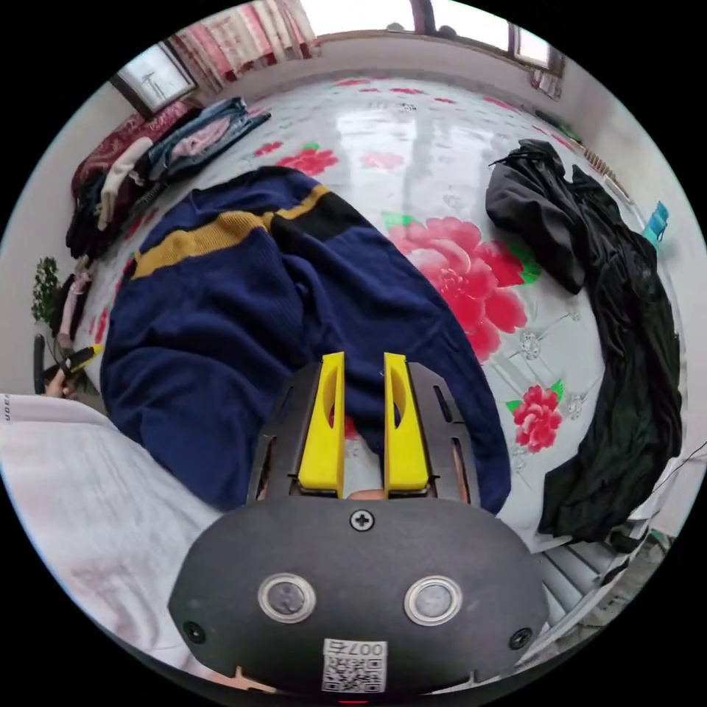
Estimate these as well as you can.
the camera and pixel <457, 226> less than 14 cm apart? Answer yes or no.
No.
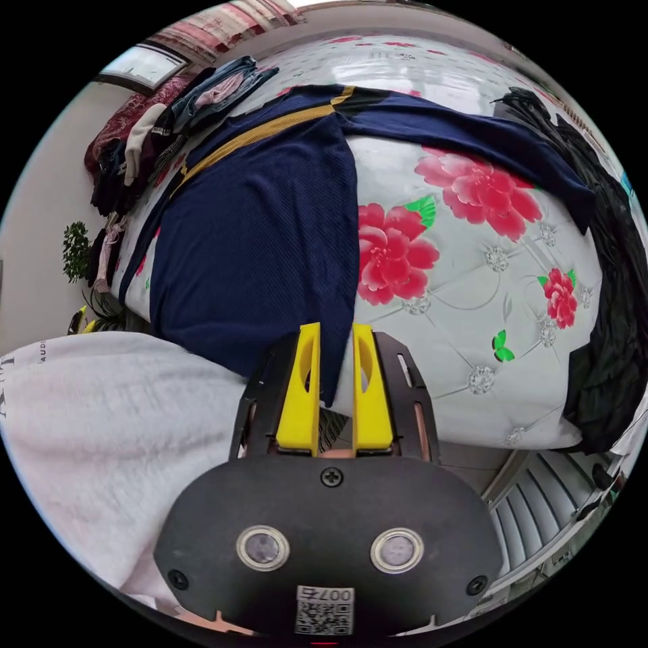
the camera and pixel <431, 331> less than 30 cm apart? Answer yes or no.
Yes.
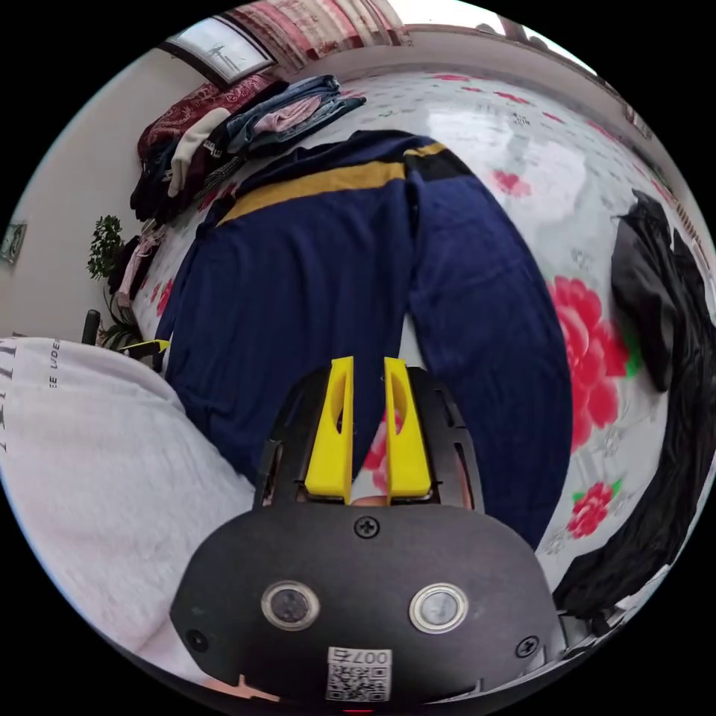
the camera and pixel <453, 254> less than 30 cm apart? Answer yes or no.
Yes.
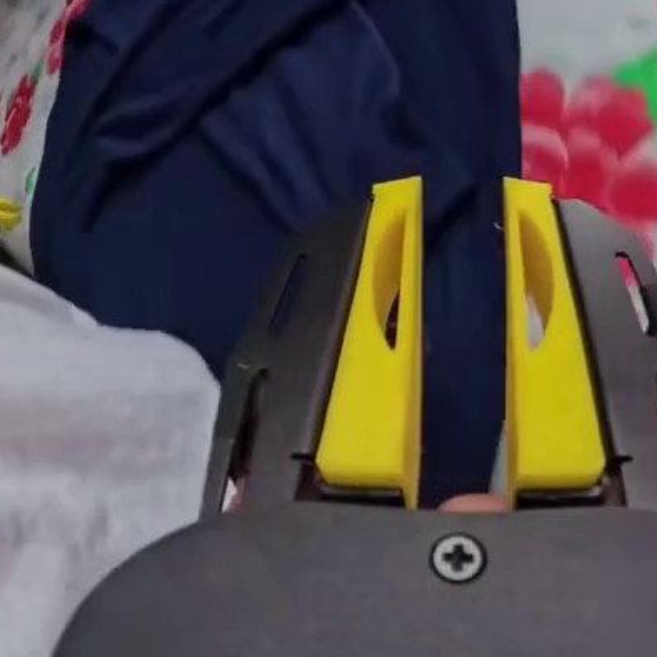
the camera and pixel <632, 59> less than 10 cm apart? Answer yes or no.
No.
